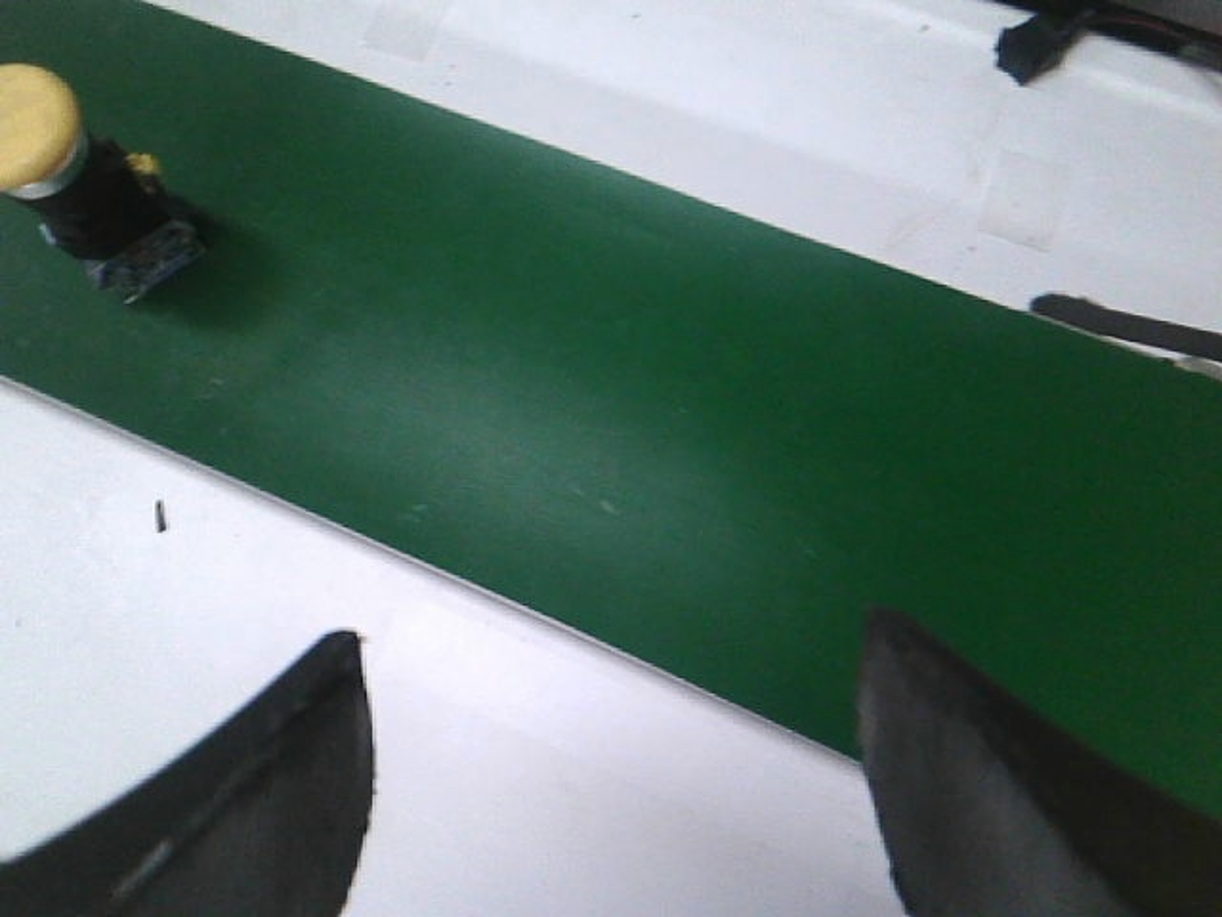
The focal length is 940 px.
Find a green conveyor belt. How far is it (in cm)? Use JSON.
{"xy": [707, 434], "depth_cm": 29.6}
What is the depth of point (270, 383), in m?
0.310
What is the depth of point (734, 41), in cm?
41.6
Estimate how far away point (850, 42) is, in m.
0.413
